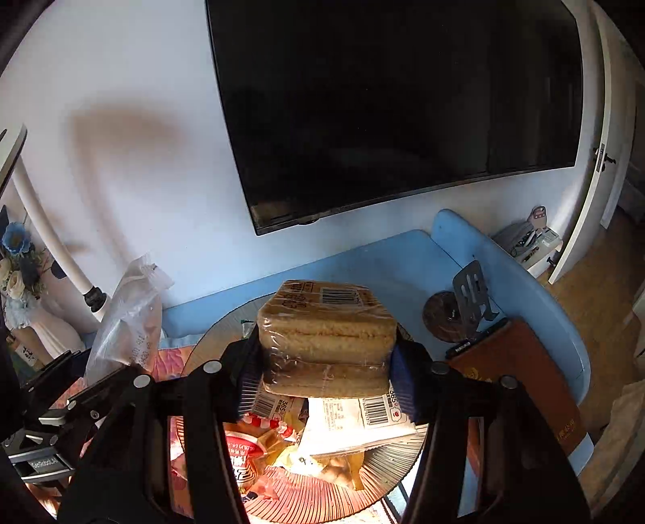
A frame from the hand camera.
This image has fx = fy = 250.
**Question:** I'm wondering how far point column 497, row 289 is from the black TV seen at column 395, row 105. (in cm) Just the number.
**Answer:** 30.8

**Question:** How far is the phone stand seen at column 472, row 298 from where the picture was taken, in cm? Just the number.
**Answer:** 28.7

**Question:** From the camera, how far is the wrapped brown rice-cracker block seen at column 327, row 335, in cm? Just the number.
**Answer:** 8.9

**Question:** the depth at point column 325, row 356, in cm? Just the number.
**Answer:** 9.1

